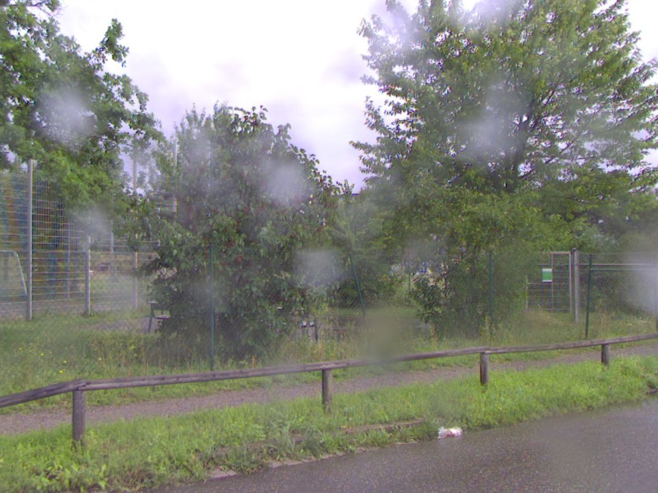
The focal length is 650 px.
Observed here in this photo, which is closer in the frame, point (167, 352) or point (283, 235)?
point (283, 235)

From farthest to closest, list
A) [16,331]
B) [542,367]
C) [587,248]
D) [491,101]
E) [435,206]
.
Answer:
1. [587,248]
2. [491,101]
3. [435,206]
4. [16,331]
5. [542,367]

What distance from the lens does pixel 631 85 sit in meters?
16.1

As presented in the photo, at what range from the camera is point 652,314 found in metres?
18.0

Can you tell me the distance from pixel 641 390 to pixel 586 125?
1071 centimetres

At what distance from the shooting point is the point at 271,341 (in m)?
10.5

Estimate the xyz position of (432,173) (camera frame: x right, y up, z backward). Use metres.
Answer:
(2.61, 1.83, -17.62)

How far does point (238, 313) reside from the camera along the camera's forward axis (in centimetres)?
975

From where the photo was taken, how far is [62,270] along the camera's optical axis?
96.6 feet

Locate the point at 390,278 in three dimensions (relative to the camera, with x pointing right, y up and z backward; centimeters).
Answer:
(214, -112, -2472)

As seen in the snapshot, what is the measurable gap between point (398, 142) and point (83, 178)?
981 cm

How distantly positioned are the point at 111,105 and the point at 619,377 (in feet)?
29.2

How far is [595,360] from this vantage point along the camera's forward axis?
9.46 m

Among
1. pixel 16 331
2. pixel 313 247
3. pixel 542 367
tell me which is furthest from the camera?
pixel 16 331

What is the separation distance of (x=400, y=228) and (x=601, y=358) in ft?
21.2

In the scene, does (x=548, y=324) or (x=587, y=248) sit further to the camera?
(x=587, y=248)

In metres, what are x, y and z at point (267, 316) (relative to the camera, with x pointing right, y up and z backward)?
(-0.92, -1.00, -9.71)

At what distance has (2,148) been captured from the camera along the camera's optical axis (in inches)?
499

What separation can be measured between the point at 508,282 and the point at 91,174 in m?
8.84

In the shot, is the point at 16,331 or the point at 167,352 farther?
the point at 16,331

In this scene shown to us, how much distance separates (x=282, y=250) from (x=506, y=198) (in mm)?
6638

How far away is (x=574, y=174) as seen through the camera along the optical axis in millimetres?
19934

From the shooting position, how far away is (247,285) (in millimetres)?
9566
